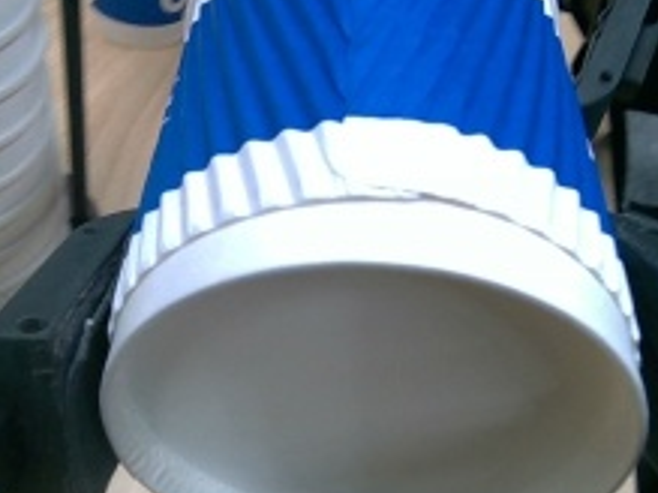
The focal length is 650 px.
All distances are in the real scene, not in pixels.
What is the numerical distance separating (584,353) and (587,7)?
16.8 cm

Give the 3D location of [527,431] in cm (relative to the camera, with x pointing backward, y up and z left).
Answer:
(-7.5, -2.1, -2.2)

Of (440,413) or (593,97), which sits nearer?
(440,413)

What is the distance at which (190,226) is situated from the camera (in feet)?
0.206

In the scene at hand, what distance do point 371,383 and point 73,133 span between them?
18.5cm

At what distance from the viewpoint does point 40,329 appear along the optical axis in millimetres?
68

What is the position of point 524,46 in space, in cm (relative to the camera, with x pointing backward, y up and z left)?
(-8.2, 2.5, -2.4)

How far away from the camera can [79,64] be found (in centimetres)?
20.4

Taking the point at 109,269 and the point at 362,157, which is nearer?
the point at 362,157

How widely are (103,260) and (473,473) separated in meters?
0.052

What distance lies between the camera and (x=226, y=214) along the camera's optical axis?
6.1 cm

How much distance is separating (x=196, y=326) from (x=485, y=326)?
0.028m

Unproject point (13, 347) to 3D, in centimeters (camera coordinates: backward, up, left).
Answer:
(-6.5, -1.0, 3.2)

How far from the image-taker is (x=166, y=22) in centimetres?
35.5

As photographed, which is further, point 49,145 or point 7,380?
point 49,145

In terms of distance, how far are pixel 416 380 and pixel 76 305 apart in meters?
0.038

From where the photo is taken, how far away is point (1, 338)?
6.5 cm

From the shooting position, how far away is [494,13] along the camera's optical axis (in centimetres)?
8.3

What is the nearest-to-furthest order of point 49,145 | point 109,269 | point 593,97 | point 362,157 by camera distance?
point 362,157 < point 109,269 < point 593,97 < point 49,145

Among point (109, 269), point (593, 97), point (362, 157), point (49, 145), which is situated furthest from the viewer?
point (49, 145)

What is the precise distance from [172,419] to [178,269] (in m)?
0.023

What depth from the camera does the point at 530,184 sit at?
0.213ft

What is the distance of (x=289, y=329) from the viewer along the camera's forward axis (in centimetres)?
6.5
